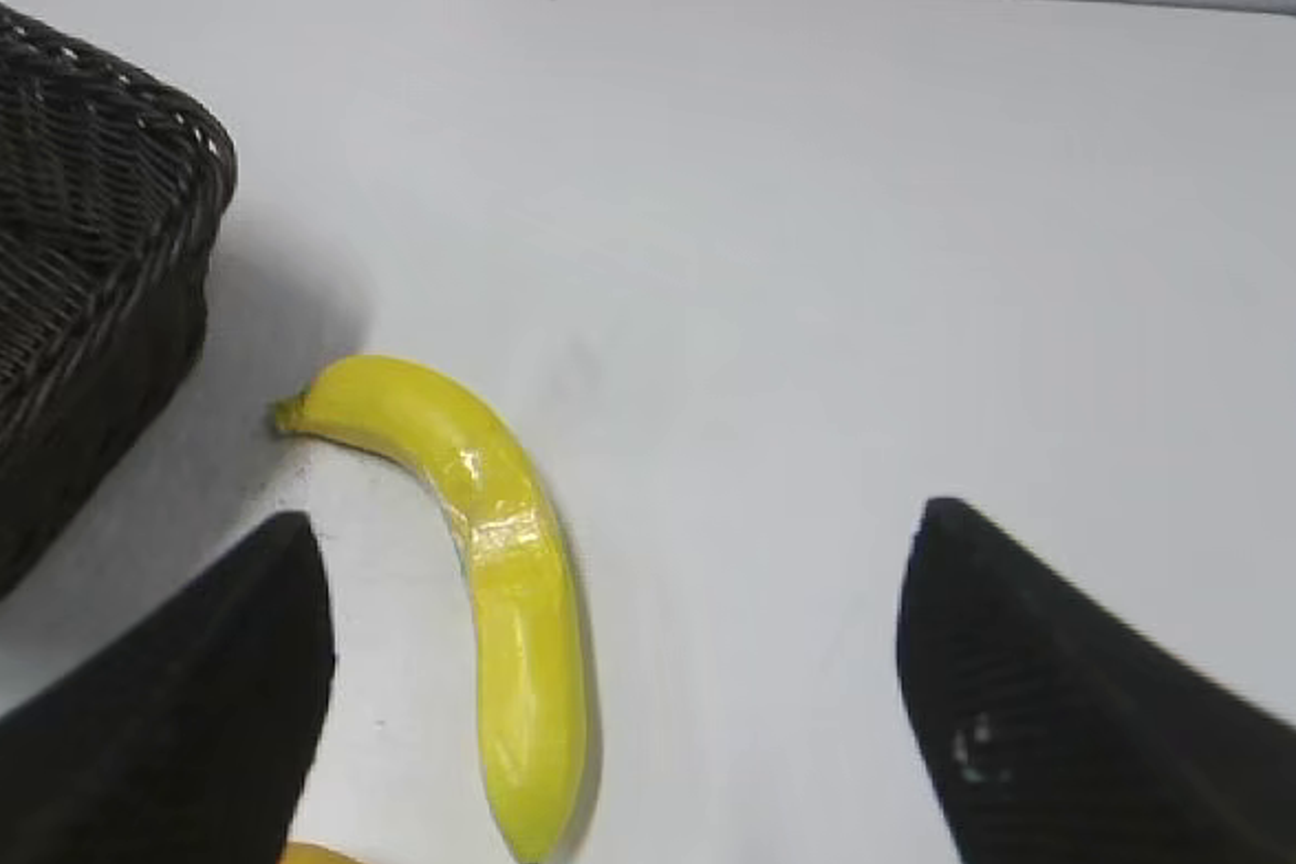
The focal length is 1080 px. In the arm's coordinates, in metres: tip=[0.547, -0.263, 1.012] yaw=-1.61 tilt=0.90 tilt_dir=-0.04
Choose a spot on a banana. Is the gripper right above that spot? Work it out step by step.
Banana: pixel (501, 589)
Spot straight below the gripper: (612, 805)
Error right in the picture: about -0.032 m
Error up in the picture: about 0.056 m
Picture right, in the arm's axes = (cos(yaw), sin(yaw)) = (cos(-1.61), sin(-1.61)) = (-0.039, -0.999)
Picture up, in the arm's axes = (-sin(yaw), cos(yaw)) = (0.999, -0.039)
Move = error right * picture right + error up * picture up = -0.032 * (-0.039, -0.999) + 0.056 * (0.999, -0.039) = (0.057, 0.030) m
Goal = tip + move = (0.547, -0.263) + (0.057, 0.030) = (0.604, -0.233) m
Distance to move = sqrt(0.057^2 + 0.030^2) = 0.064 m
Lined up (within 0.02 m)? 0.064 >= 0.02, so no
